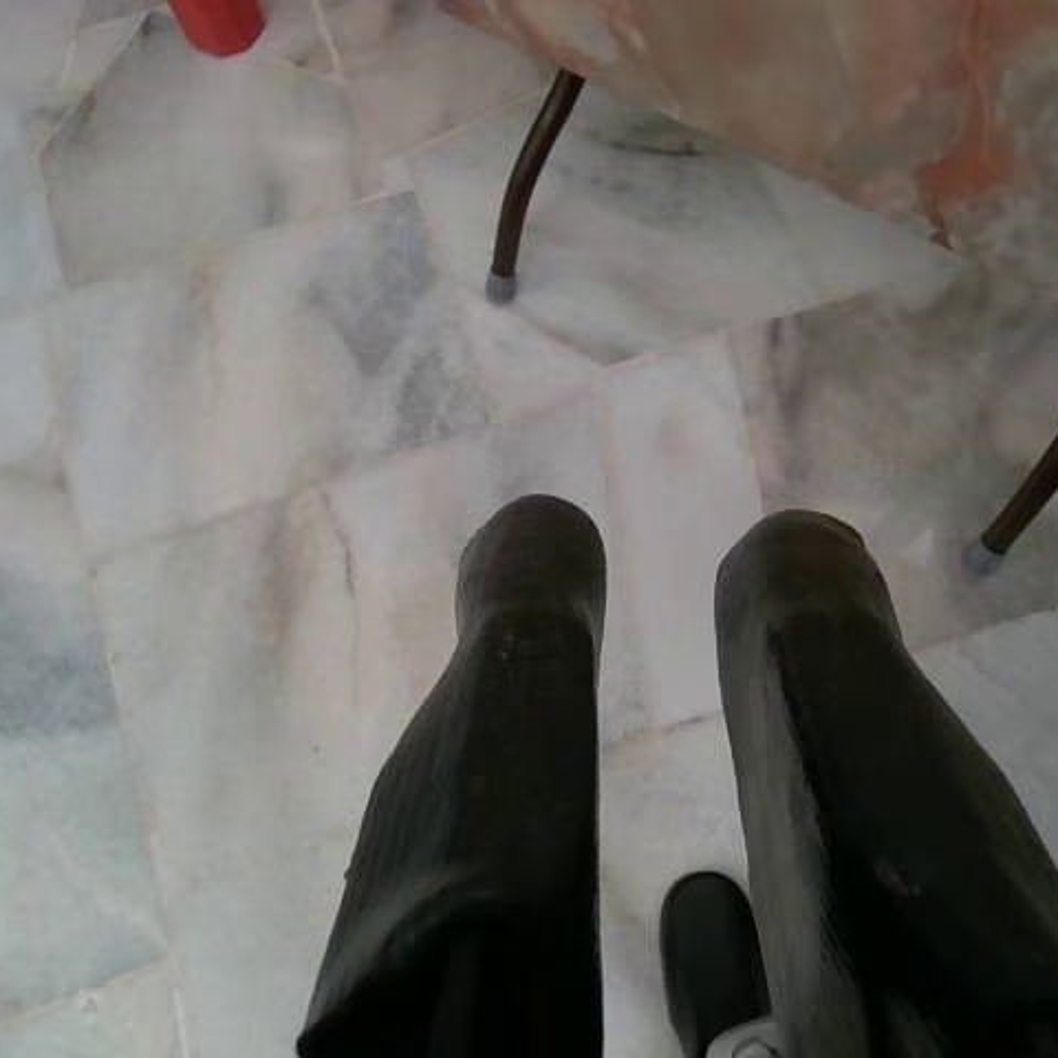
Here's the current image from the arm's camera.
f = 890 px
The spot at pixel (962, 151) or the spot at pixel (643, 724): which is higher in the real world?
The spot at pixel (962, 151).
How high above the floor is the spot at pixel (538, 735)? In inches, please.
~24.0 inches.
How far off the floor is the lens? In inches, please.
~26.7 inches.
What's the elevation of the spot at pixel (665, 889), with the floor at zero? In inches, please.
~0.0 inches.
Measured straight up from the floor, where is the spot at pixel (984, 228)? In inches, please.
~10.2 inches.
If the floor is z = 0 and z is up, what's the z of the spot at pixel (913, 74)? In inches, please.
~12.8 inches.
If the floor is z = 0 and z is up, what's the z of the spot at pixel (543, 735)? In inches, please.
~24.0 inches.
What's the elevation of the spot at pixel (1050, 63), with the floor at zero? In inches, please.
~14.1 inches.
